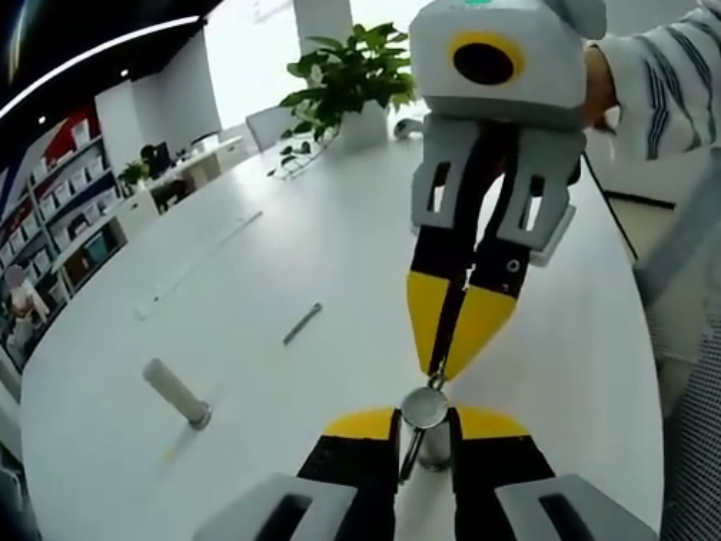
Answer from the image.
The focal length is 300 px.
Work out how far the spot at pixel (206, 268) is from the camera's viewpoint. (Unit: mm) 426 millimetres.
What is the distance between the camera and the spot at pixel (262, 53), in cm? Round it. 267 centimetres.
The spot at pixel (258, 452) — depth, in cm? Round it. 18 centimetres.
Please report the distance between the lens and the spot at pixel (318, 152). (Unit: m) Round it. 0.87 metres.
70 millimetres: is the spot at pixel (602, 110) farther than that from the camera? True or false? True.
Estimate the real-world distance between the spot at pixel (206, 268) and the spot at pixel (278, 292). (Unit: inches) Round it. 7 inches.
